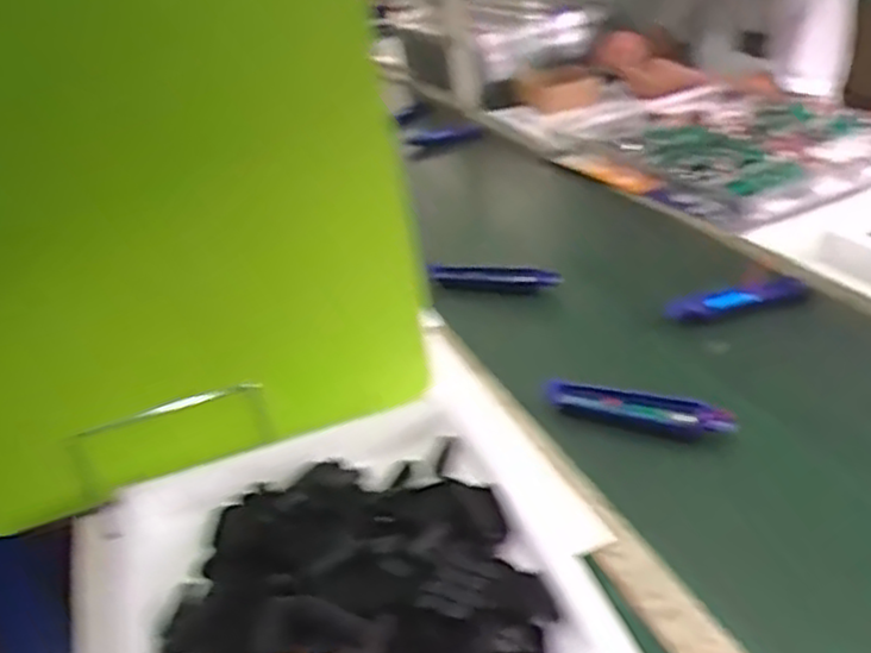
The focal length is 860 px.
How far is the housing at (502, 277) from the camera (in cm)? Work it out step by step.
Edge pixels: (429, 277), (561, 280)
Real span ≈ 16.4 cm
Span in pixels = √((561 - 429)² + (280 - 277)²) = 132 px
Depth = focal length × real span / span in pixels = 860 × 16.4 / 132 = 106.8 cm
